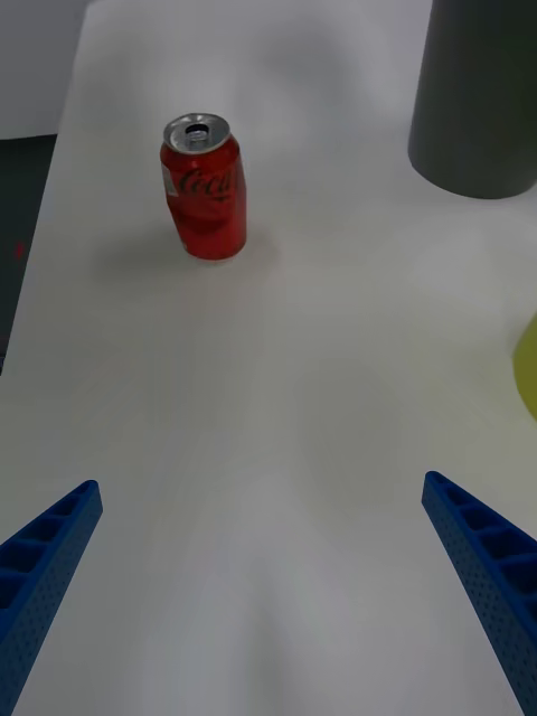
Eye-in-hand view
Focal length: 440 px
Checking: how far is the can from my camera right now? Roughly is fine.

357 mm

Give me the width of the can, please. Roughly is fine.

69 mm

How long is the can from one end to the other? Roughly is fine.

127 mm

